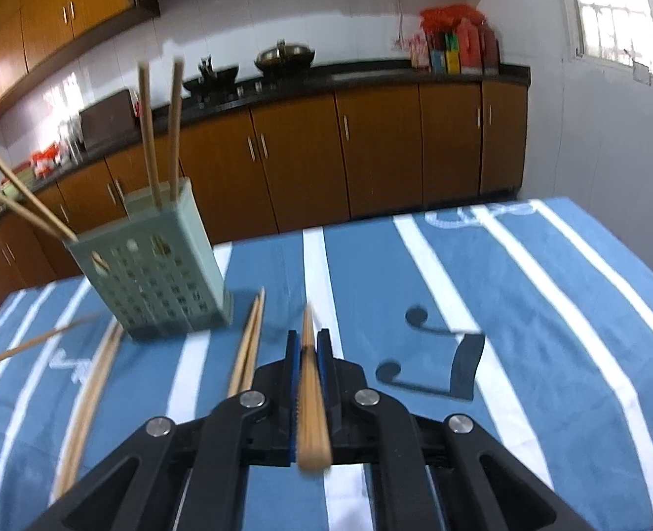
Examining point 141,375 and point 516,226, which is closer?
point 141,375

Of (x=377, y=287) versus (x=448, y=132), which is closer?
(x=377, y=287)

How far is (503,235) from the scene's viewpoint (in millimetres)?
373

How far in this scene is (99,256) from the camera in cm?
21.9

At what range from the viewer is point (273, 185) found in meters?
1.406

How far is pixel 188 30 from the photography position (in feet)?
4.162

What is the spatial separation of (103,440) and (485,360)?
355 mm

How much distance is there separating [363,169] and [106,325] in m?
1.332

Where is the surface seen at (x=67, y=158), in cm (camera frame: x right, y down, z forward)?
(-175.2, -74.0, 140.4)

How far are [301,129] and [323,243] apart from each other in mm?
1048

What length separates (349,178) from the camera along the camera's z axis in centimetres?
145.1

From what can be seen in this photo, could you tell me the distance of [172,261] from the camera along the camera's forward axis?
0.795 ft

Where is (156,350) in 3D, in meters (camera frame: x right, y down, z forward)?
(-0.181, 0.092, 0.280)

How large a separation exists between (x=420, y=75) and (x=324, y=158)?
65.0 centimetres

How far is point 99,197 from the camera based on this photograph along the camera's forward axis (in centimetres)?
121.7

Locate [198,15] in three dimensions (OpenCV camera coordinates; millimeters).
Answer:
(-733, -1498, 1220)

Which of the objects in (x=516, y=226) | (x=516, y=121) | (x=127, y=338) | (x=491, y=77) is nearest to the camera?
(x=127, y=338)

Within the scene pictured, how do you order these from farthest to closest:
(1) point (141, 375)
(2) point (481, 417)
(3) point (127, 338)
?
(3) point (127, 338) > (1) point (141, 375) > (2) point (481, 417)

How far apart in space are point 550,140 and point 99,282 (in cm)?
193.0

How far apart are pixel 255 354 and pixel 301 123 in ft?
4.010

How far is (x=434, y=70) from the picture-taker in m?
1.515

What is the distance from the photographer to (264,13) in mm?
1305

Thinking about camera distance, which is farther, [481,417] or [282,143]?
[282,143]
